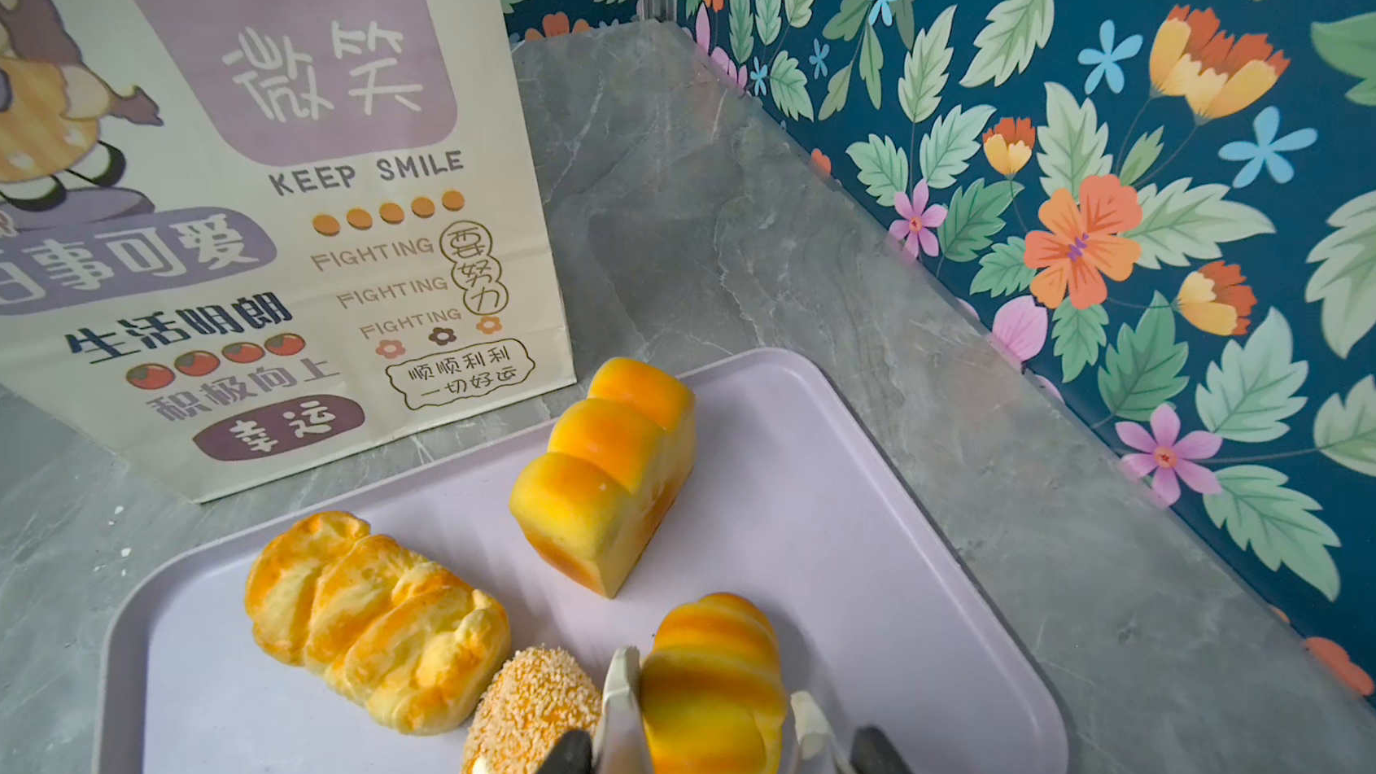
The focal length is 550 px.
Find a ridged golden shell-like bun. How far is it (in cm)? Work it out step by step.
Location: (364, 613)
Opposite edges: (262, 553), (483, 688)
Size in the image = √((483 - 262)² + (688 - 553)²) = 259 px
True size ≈ 11.1 cm
Depth = focal length × true size / size in the image = 550 × 11.1 / 259 = 23.6 cm
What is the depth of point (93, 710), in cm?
24.1
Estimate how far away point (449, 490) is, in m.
0.311
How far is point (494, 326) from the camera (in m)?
0.298
